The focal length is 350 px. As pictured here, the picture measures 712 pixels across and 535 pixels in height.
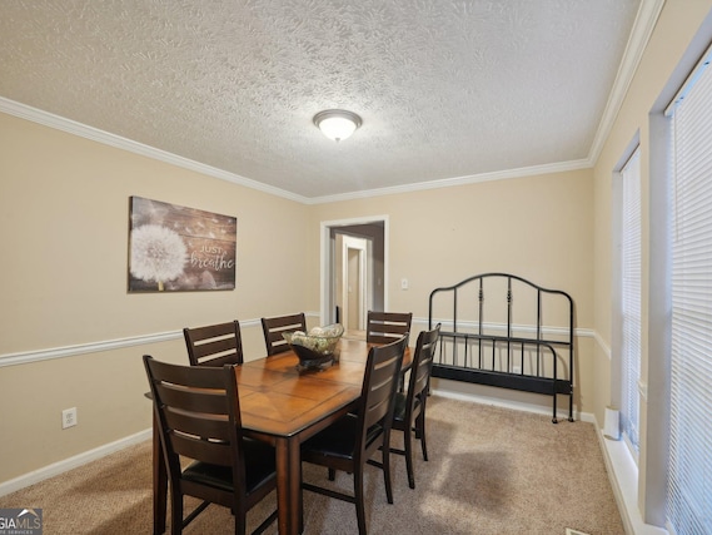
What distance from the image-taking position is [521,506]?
1.96 metres

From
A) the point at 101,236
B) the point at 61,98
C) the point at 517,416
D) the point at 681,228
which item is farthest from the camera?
the point at 517,416

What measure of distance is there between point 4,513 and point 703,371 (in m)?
3.22

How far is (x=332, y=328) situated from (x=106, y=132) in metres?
2.17

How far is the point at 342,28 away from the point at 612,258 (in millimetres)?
2238

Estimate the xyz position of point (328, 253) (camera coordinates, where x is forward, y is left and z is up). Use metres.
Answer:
(4.73, 0.36, 0.18)

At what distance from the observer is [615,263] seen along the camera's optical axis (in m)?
2.38

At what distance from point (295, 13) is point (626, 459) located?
2955 mm

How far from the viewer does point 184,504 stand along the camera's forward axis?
2.05 metres

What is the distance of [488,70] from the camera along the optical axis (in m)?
1.79

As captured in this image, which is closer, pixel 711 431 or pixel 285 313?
pixel 711 431

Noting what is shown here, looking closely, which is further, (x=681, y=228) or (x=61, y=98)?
(x=61, y=98)

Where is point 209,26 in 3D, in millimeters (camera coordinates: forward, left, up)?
(1523, 623, 1024)

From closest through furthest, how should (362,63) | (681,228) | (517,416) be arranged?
(681,228) < (362,63) < (517,416)

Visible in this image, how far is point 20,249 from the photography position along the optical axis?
223 centimetres

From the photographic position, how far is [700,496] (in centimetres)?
117

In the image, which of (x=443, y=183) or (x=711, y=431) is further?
(x=443, y=183)

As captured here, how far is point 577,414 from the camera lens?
10.3 feet

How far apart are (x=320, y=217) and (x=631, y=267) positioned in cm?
340

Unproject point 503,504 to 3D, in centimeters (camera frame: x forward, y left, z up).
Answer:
(198, -83, -133)

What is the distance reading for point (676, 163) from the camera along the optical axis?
141 cm

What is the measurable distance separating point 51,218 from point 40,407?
1222 millimetres

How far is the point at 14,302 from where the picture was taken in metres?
2.21
